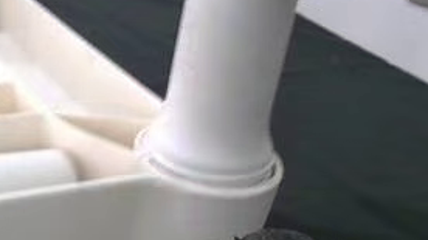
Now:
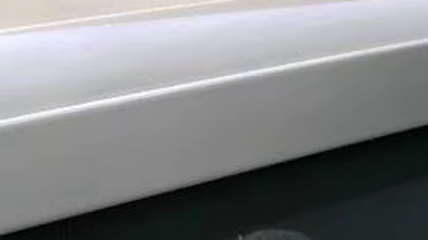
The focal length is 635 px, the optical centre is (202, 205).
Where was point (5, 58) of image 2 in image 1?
out of view
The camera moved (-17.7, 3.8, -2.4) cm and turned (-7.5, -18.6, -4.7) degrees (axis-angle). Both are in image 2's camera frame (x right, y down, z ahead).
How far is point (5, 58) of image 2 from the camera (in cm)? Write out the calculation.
In image 1: out of view, so can't triangulate
Estimated depth ≈ 17.1 cm
